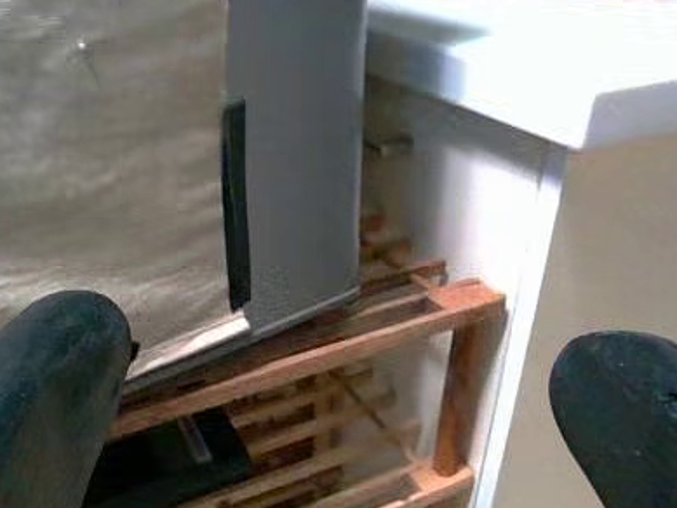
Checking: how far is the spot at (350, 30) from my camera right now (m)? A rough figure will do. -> 0.38m
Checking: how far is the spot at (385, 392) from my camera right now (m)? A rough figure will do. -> 0.66m
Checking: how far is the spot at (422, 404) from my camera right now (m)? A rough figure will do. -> 0.61m
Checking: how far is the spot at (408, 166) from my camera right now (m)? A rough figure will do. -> 0.57m
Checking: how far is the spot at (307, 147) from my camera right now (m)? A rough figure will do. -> 0.39m
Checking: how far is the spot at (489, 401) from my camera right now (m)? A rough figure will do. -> 0.55m
